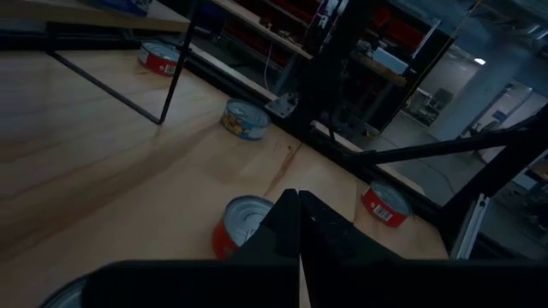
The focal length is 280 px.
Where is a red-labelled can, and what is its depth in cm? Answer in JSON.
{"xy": [385, 204], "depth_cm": 46.8}
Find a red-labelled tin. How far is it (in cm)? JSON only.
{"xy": [158, 56], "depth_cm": 51.7}
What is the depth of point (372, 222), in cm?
46.0
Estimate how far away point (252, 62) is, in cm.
401.0
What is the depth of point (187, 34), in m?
0.331
